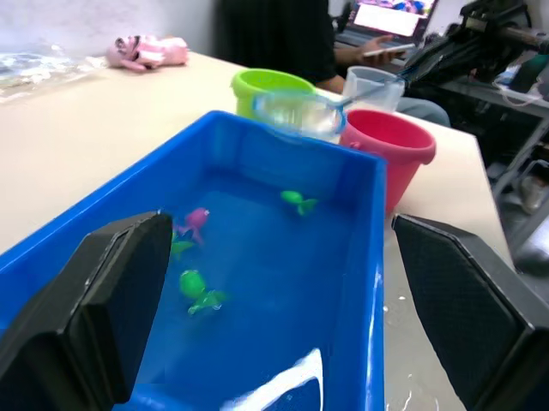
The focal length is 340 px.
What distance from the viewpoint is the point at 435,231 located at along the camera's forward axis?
0.08 meters

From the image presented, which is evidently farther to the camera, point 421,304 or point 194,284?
point 194,284

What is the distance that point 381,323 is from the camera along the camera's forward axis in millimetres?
176

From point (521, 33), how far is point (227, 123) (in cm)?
27.2

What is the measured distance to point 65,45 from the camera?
0.66 metres

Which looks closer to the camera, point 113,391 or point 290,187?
point 113,391

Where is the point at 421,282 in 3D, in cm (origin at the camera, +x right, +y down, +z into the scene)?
(3.9, 2.0, 8.6)

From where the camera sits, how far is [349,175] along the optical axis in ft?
1.12

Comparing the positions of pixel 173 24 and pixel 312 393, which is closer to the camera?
pixel 312 393

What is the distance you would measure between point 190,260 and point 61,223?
99 millimetres

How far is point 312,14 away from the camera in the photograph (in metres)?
0.86

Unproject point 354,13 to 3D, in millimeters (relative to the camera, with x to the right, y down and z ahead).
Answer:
(336, -762, 1311)

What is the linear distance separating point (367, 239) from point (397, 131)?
0.22 meters

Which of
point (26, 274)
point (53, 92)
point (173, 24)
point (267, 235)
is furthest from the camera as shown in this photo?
point (173, 24)

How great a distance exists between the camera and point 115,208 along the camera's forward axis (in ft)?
0.76

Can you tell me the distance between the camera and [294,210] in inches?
14.05

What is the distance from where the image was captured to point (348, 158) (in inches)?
13.17

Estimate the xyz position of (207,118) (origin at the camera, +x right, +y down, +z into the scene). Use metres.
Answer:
(-0.063, -0.088, 0.338)

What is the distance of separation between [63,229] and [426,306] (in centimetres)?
19.2

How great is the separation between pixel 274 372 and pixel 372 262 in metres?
0.09

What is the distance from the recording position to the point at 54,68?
57.1cm

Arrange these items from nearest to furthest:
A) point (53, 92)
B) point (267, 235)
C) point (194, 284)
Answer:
point (194, 284) → point (267, 235) → point (53, 92)

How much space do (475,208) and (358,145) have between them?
221 mm
